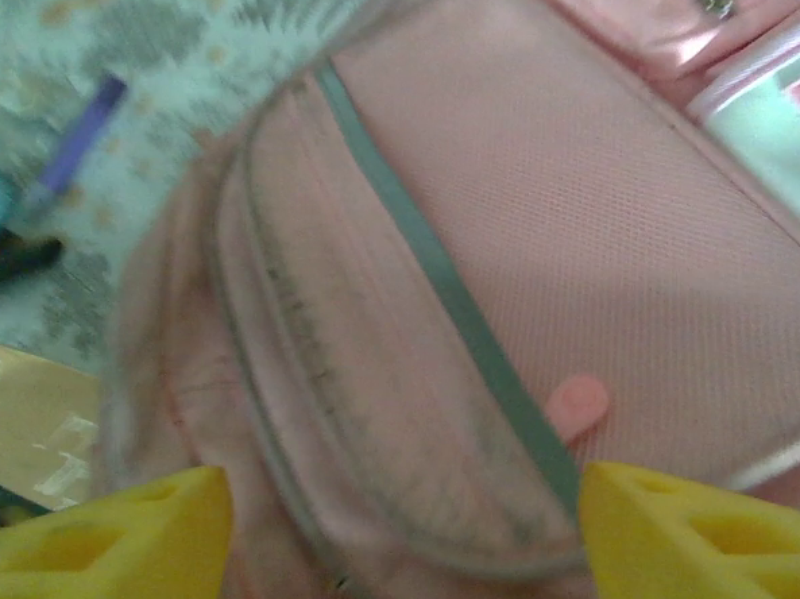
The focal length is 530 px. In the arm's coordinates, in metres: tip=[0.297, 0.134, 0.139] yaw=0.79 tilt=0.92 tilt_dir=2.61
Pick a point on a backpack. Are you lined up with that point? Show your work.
Backpack: at (466, 270)
Where the gripper would land if it went straight down: (475, 507)
Error right in the image ≈ 0.002 m
Error up in the image ≈ 0.075 m
Image right, in the arm's axes = (cos(yaw), sin(yaw)) = (cos(0.79), sin(0.79)) = (0.704, 0.710)
Image up, in the arm's axes = (-sin(yaw), cos(yaw)) = (-0.710, 0.704)
Move = error right × image right + error up × image up = 0.002 × (0.704, 0.710) + 0.075 × (-0.710, 0.704) = (-0.052, 0.054) m
Goal = tip + move = (0.297, 0.134) + (-0.052, 0.054) = (0.245, 0.188) m
Length of the move = √((-0.052)² + 0.054²) = 0.075 m
Lined up (within 0.02 m)? 0.075 ≥ 0.02, so no
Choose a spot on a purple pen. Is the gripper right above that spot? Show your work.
Purple pen: at (54, 181)
Where the gripper would land if it went straight down: (475, 507)
Error right in the image ≈ -0.278 m
Error up in the image ≈ 0.213 m
Image right, in the arm's axes = (cos(yaw), sin(yaw)) = (cos(0.79), sin(0.79)) = (0.704, 0.710)
Image up, in the arm's axes = (-sin(yaw), cos(yaw)) = (-0.710, 0.704)
Move = error right × image right + error up × image up = -0.278 × (0.704, 0.710) + 0.213 × (-0.710, 0.704) = (-0.347, -0.047) m
Goal = tip + move = (0.297, 0.134) + (-0.347, -0.047) = (-0.050, 0.087) m
Length of the move = √((-0.347)² + (-0.047)²) = 0.350 m
Lined up (within 0.02 m)? 0.350 ≥ 0.02, so no
